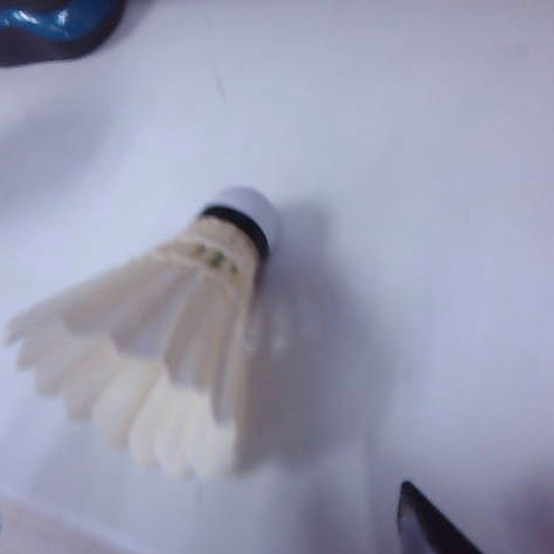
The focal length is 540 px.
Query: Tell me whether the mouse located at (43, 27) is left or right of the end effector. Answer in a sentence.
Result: That's left.
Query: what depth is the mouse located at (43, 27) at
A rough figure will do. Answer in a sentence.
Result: The camera is 11 in from the mouse located at (43, 27).
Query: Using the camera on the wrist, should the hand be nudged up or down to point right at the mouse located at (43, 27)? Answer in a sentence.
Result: The gripper should go up.
